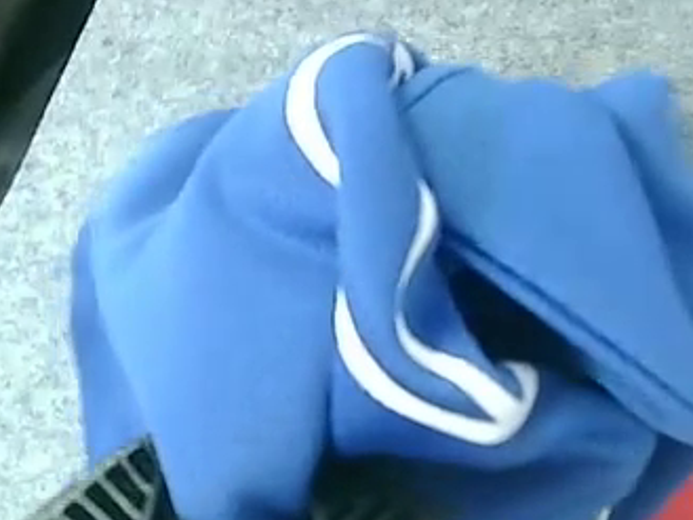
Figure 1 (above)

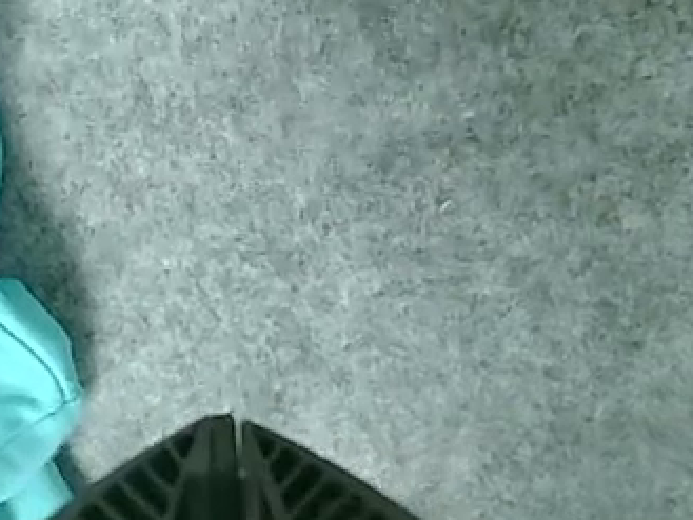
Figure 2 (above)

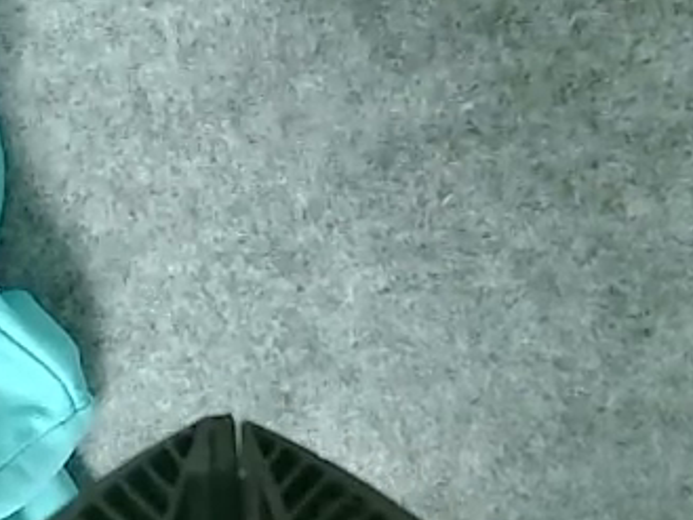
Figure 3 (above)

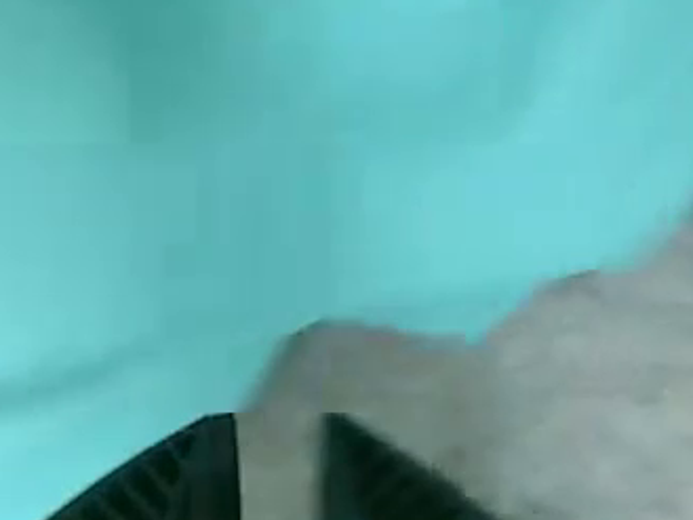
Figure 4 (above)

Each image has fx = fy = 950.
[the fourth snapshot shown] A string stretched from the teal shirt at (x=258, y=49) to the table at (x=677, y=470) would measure 13 cm.
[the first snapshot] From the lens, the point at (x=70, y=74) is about 48 cm away.
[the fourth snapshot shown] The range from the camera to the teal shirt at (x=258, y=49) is 20 cm.
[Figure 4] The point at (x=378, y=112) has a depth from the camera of 20 cm.
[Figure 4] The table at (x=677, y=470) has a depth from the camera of 22 cm.
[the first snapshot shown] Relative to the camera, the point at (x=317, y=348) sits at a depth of 11 cm.
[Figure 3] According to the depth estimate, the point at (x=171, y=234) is 25 cm from the camera.
